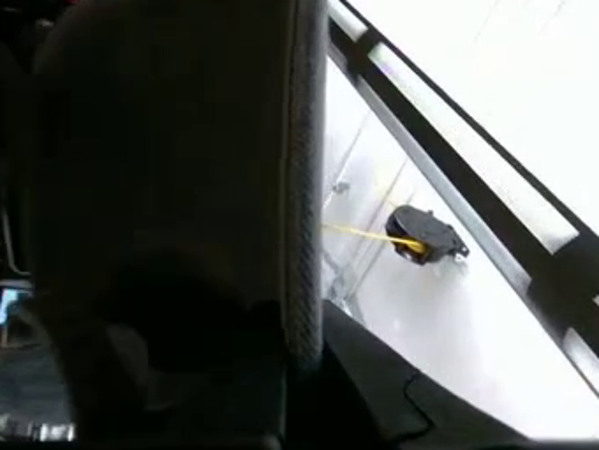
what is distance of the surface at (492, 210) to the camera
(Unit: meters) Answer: About 1.427 m.
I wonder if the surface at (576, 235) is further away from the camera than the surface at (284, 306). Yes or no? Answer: Yes.
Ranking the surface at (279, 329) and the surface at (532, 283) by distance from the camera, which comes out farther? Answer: The surface at (532, 283).
